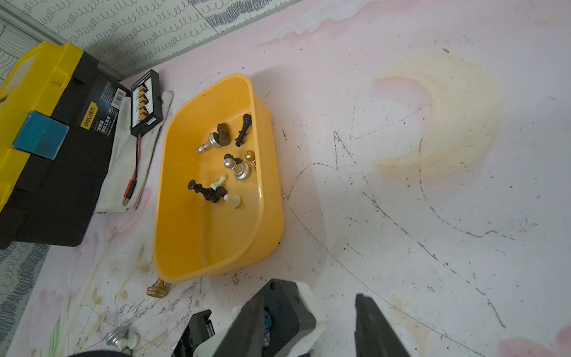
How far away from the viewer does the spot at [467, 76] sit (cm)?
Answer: 26.8
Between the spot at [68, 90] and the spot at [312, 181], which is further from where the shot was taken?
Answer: spot at [68, 90]
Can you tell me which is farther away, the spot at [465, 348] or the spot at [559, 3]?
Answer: spot at [559, 3]
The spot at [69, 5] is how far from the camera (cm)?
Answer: 59.1
